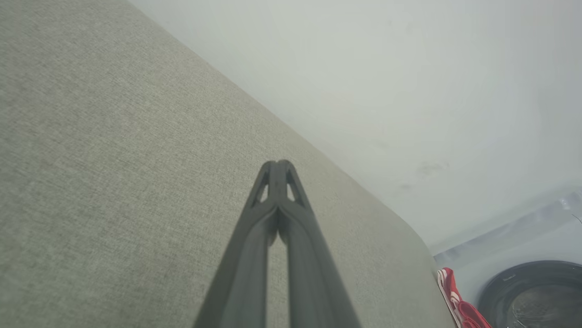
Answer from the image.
### What distance is the point at [108, 299] from the camera at (cm)? No need to be exact.
14

### Can you tell if the point at [566, 142] is more than 50 centimeters away from the camera? Yes or no?
Yes.

### Estimate the camera's range to the point at [548, 322]. (in cm) No need to be exact.
94

### Which one is deeper in the image, the point at [557, 138] or the point at [571, 87]?
point at [557, 138]

